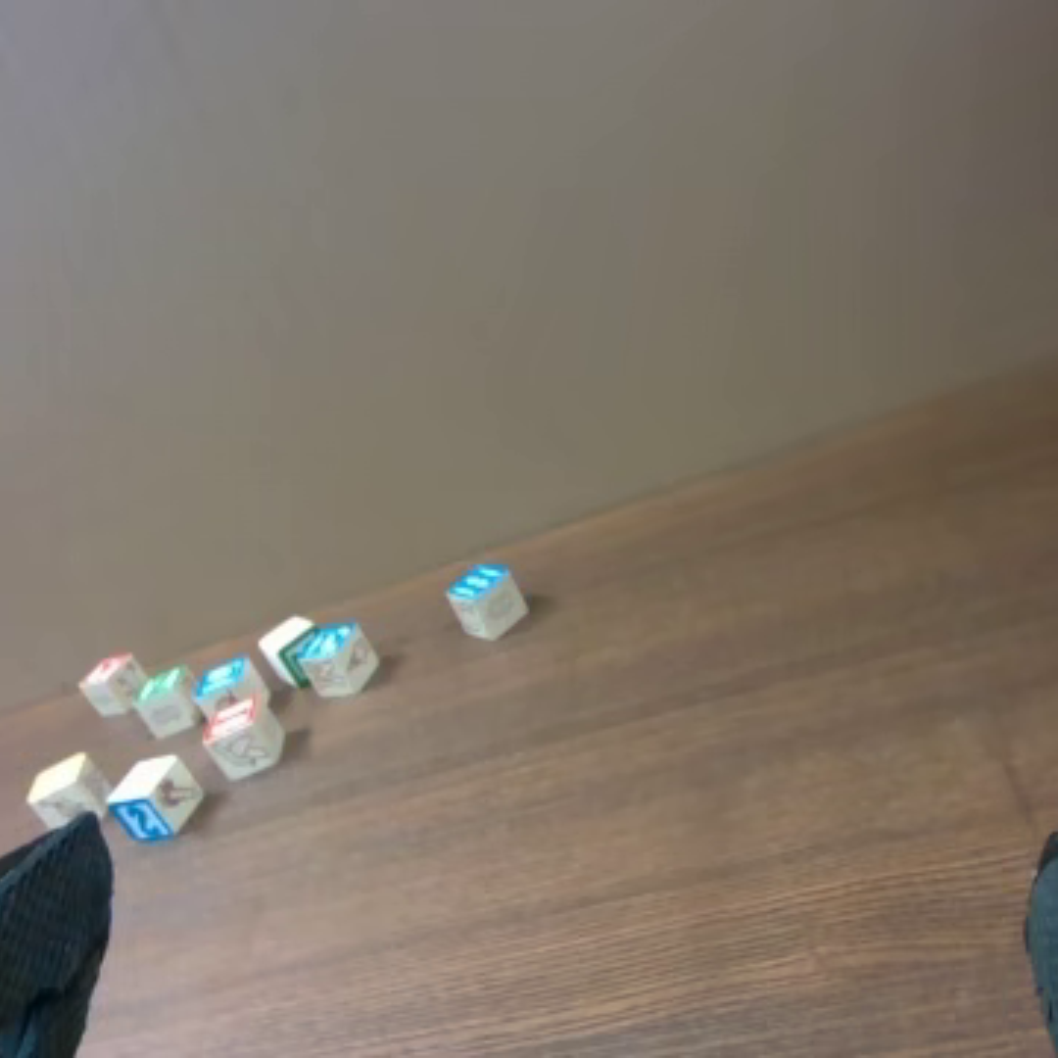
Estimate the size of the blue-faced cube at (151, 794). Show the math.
Real size ≈ 3.9 cm
Opposite edges: (129, 772), (181, 824)
Size in pixels = √((181 − 129)² + (824 − 772)²) = 74 px
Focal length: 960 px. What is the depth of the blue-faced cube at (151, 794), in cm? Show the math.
Depth = focal length × real size / size in pixels = 960 × 3.9 / 74 = 50.6 cm
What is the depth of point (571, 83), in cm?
52.6
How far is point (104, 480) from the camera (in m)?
0.653
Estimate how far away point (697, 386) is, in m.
0.604
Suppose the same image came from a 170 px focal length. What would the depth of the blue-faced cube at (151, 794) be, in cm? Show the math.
Depth = focal length × real size / size in pixels = 170 × 3.9 / 74 = 9.0 cm
